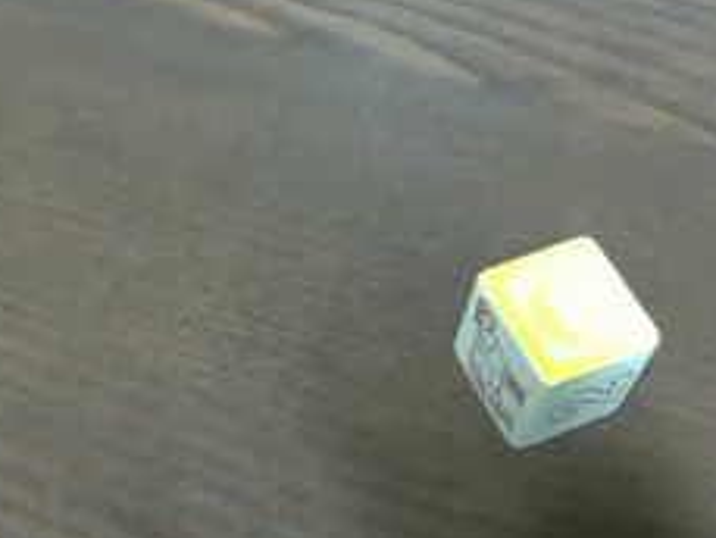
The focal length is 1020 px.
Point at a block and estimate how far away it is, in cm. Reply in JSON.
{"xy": [558, 336], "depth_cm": 20.8}
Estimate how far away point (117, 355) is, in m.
0.231
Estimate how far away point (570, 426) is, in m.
0.228
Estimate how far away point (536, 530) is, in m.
0.215
